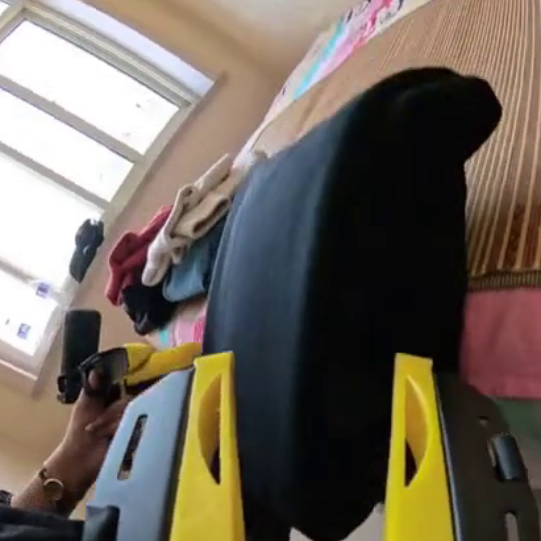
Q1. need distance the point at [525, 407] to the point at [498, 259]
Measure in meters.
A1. 0.101

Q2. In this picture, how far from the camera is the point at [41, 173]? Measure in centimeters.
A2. 173.1

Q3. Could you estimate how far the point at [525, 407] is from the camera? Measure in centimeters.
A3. 17.8

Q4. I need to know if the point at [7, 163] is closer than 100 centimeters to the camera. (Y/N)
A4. N

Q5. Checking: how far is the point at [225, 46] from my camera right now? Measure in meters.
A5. 2.040

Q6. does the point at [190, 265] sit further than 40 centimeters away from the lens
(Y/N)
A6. Y

